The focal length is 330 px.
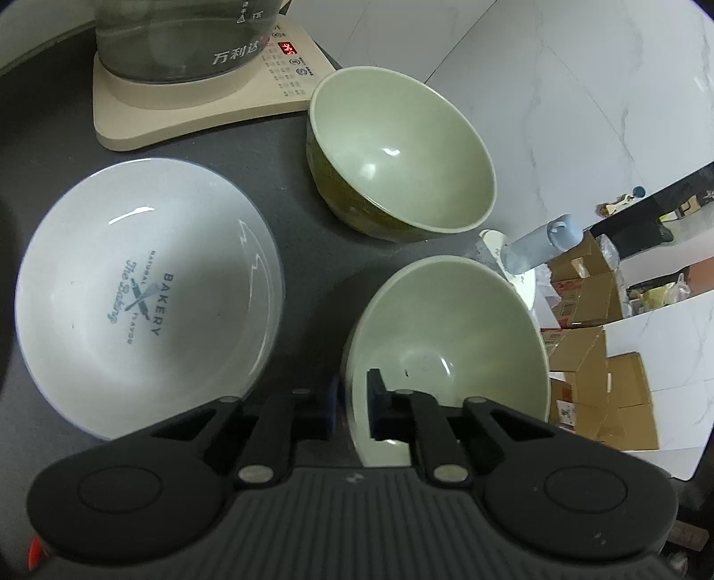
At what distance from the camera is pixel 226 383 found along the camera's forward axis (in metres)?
0.18

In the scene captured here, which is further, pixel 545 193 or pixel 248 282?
pixel 545 193

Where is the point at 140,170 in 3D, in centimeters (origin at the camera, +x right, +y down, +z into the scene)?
(-13.9, -8.3, 17.2)

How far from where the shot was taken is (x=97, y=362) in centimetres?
15.5

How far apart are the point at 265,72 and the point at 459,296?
0.25 meters

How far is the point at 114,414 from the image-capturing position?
0.14 meters

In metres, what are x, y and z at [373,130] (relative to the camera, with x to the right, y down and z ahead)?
(0.016, -0.141, 0.256)

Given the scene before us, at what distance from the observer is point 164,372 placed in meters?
0.17

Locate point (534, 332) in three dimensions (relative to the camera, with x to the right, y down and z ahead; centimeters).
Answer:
(11.9, 2.3, 19.7)

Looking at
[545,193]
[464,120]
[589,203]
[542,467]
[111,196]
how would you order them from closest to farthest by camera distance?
[542,467] < [111,196] < [464,120] < [589,203] < [545,193]

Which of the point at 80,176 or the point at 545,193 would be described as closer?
the point at 80,176

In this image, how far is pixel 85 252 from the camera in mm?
160

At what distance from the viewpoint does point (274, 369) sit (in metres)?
0.21

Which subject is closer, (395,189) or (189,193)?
(189,193)

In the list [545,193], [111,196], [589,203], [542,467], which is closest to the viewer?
[542,467]

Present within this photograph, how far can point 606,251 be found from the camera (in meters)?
1.12

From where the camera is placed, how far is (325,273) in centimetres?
23.8

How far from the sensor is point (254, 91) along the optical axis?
0.747 ft

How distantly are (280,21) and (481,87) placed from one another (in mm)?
636

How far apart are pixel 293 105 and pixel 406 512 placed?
0.947 feet

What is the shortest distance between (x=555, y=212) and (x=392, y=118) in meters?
0.70

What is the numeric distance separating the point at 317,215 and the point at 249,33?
15.1cm
